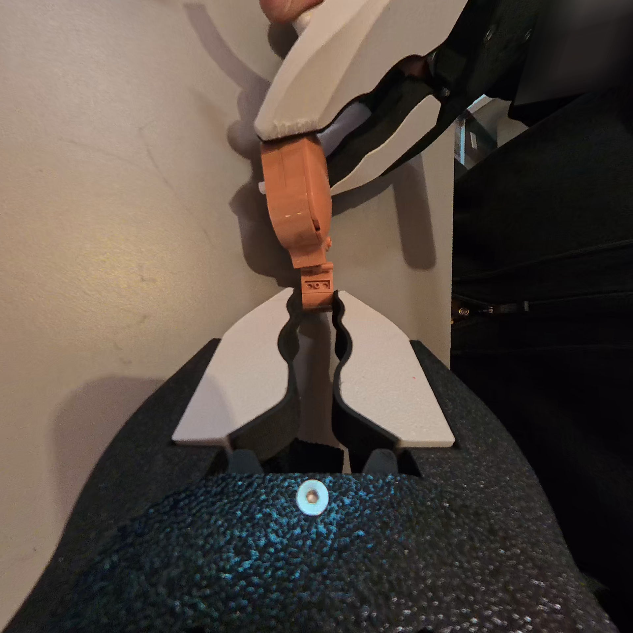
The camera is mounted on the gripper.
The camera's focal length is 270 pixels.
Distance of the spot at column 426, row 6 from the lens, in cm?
about 8.5 cm
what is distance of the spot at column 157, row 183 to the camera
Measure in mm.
about 116 mm
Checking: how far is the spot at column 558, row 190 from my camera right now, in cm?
about 21.8 cm
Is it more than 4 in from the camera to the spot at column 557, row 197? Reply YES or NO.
YES
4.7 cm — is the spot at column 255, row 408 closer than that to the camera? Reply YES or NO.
NO
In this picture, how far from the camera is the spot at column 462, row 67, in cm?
about 12.3 cm
